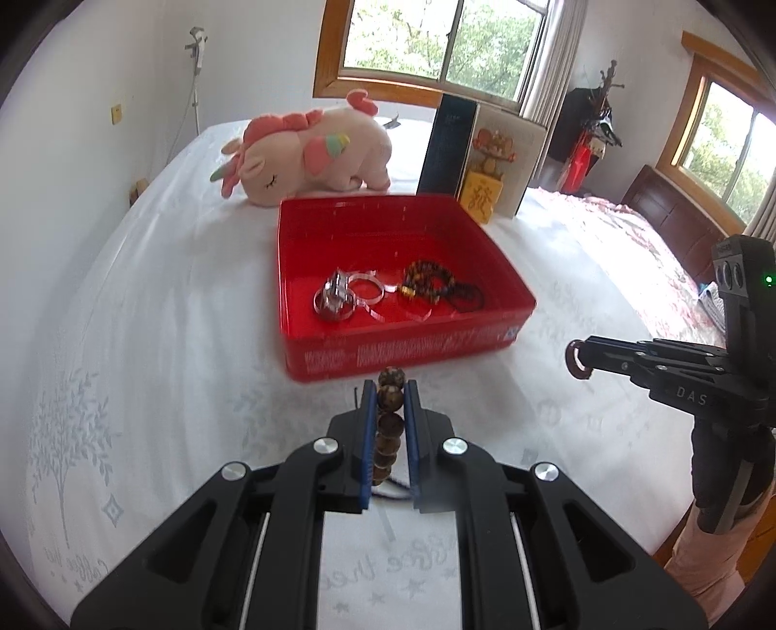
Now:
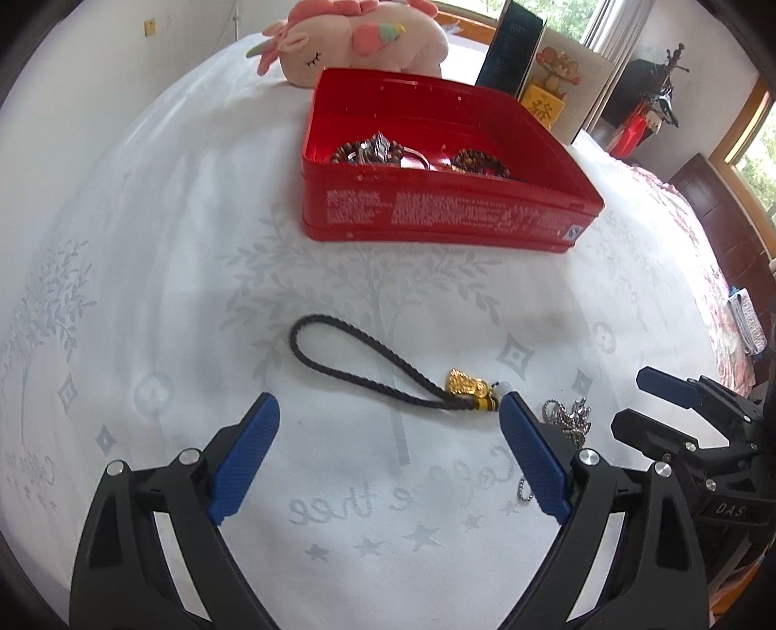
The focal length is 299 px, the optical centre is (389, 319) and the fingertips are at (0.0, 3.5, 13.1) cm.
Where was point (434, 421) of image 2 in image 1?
[410, 509]
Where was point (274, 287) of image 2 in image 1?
[275, 426]
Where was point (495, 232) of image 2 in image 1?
[442, 352]
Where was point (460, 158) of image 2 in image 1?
[410, 276]
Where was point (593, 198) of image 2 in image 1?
[524, 302]
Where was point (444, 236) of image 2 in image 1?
[401, 363]
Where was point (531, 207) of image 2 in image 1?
[469, 329]
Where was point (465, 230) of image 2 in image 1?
[417, 357]
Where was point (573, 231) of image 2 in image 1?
[511, 331]
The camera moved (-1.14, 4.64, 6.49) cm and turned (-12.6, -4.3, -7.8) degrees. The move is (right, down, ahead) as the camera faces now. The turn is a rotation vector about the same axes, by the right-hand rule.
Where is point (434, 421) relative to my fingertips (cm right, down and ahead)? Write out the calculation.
Same point in image 1: (410, 509)
Lens distortion: too large to triangulate
Depth: about 16.3 cm
Right of the camera: about 2.6 cm
Down from the camera: about 5.9 cm
Offset = (right, down, depth) - fingertips = (2.6, 5.9, 16.3) - (0.0, 3.5, 13.1) = (2.6, 2.4, 3.2) cm
Between the fingers? no
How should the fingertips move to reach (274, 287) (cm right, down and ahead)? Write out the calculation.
Same point in image 1: (275, 426)
Lens distortion: too large to triangulate
Depth: about 18.6 cm
Right of the camera: about -7.6 cm
Down from the camera: about -2.1 cm
Offset = (right, down, depth) - fingertips = (-7.6, -2.1, 18.6) - (0.0, 3.5, 13.1) = (-7.6, -5.6, 5.5) cm
Between the fingers? no
